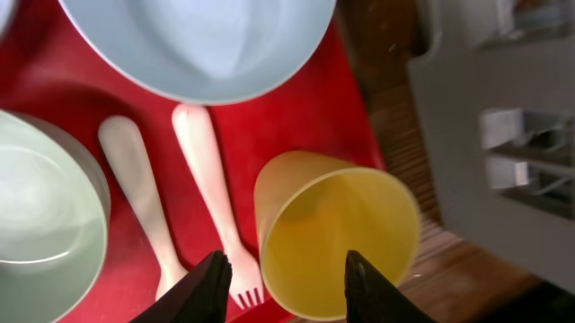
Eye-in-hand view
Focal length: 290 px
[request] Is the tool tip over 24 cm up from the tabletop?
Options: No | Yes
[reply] No
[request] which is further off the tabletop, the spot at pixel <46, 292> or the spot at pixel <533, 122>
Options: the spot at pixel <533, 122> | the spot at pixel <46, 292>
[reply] the spot at pixel <533, 122>
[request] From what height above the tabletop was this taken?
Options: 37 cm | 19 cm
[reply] 19 cm
